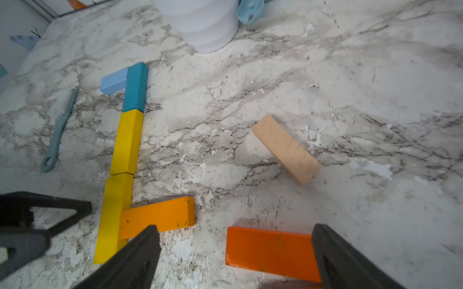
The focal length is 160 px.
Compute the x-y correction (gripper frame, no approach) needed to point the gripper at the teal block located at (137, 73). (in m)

0.163 left and 0.064 up

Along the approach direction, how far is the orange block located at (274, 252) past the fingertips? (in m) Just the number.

0.021

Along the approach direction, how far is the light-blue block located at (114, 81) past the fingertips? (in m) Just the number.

0.235

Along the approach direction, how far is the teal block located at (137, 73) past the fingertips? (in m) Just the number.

0.230

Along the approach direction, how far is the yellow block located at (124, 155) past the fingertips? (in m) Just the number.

0.125

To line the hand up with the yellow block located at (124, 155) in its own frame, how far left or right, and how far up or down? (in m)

0.148 left and 0.024 down

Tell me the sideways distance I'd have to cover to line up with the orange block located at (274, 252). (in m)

0.034 right

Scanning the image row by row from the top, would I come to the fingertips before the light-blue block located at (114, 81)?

no

